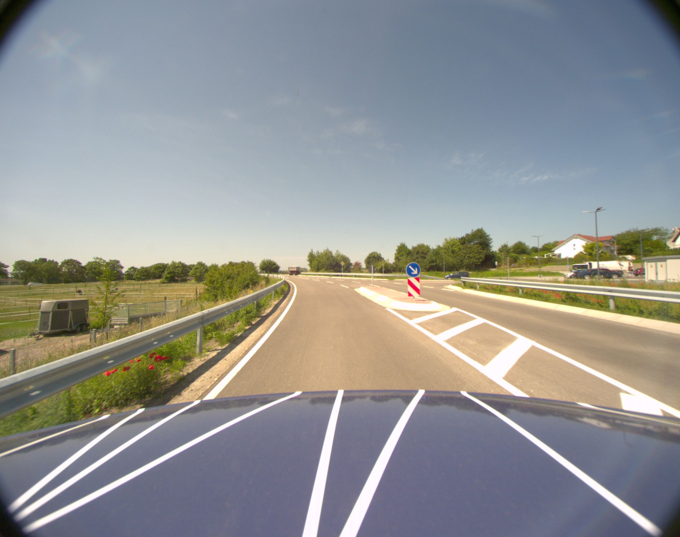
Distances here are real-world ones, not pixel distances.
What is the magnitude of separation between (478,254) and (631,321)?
70.4 metres

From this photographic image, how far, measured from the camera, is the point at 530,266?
7136cm

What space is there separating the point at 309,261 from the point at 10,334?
59506 mm

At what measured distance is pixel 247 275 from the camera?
27.5 meters

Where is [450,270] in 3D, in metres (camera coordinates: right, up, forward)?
(33.63, 0.24, 73.35)

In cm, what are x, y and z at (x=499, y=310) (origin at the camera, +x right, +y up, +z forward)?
(606, -150, 913)

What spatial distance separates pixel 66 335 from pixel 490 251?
9458 cm

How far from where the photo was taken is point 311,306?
10.4 m

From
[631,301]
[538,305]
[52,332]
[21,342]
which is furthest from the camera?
[52,332]

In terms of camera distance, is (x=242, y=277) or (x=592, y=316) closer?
(x=592, y=316)

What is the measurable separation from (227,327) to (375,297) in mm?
7056

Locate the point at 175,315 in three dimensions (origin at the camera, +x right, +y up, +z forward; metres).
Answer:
(-11.21, -2.98, 16.10)

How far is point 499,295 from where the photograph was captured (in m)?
13.0

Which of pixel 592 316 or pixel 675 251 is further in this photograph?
pixel 675 251

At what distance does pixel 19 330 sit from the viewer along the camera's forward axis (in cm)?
1915

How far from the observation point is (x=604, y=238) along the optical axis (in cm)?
7649

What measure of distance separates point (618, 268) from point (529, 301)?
7186 centimetres

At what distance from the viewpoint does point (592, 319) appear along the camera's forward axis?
24.8ft

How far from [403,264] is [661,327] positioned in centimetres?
6809

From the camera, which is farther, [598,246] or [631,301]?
[598,246]

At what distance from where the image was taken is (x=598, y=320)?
742 cm

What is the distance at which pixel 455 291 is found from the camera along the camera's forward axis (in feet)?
56.2

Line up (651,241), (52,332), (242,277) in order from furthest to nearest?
(651,241), (242,277), (52,332)
